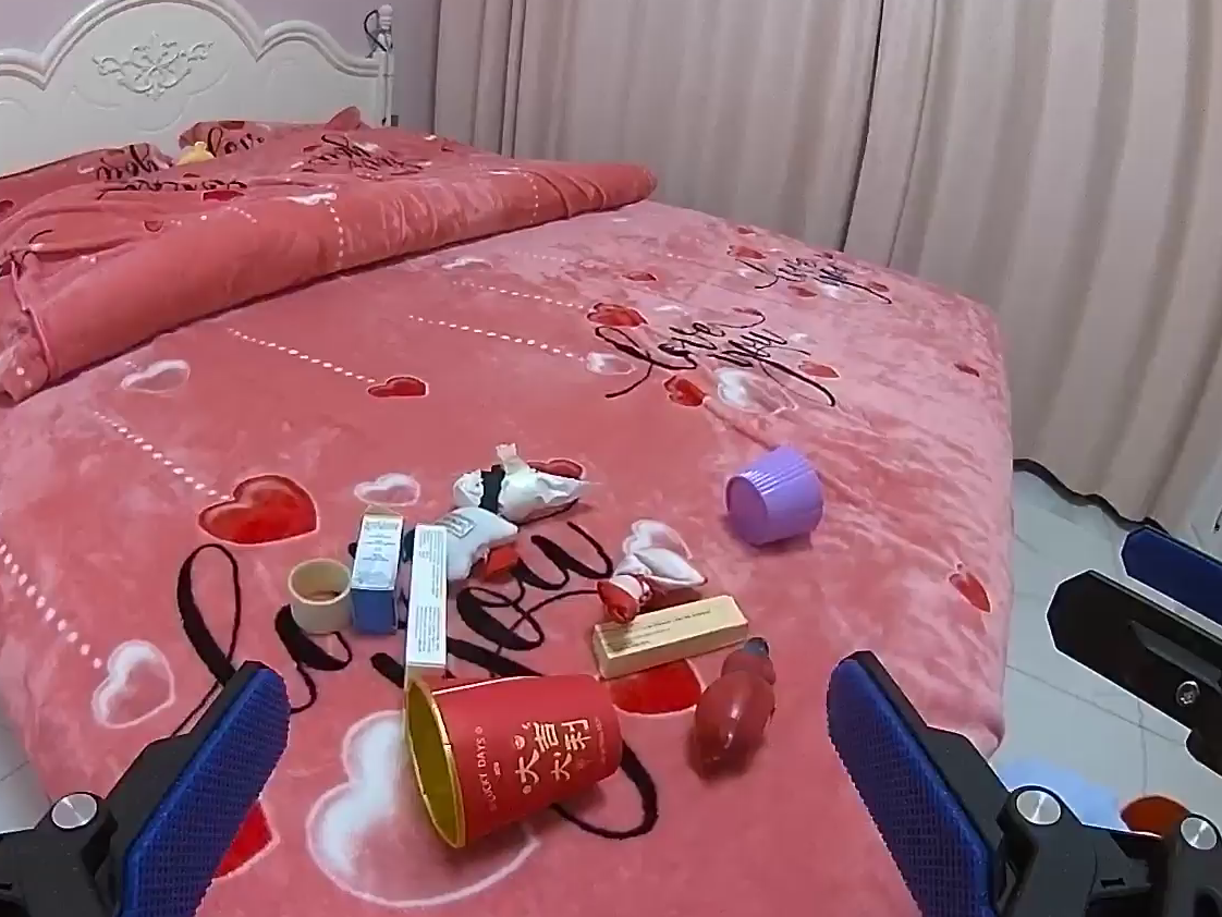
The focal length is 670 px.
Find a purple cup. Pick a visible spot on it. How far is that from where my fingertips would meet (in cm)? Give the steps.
Where the fingertips would meet: at (553, 666), depth ≈ 13.1 cm
Purple cup: at (772, 494), depth ≈ 44.8 cm
Ahead = object depth − fingertip depth = 44.8 − 13.1 = 31.7 cm
Right of the fingertips ≈ 15.1 cm
Down from the fingertips ≈ -3.2 cm
Straight-line distance = √(ahead² + right² + down²) = √(31.7² + 15.1² + (-3.2)²) = 35.3 cm
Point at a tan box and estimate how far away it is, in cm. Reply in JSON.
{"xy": [672, 636], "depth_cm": 37.3}
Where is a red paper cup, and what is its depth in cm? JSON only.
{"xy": [522, 758], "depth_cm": 25.4}
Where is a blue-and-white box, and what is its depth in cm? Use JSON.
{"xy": [377, 572], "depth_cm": 36.9}
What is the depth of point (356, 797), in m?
0.280
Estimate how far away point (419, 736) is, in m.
0.290
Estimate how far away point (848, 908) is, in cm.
24.3
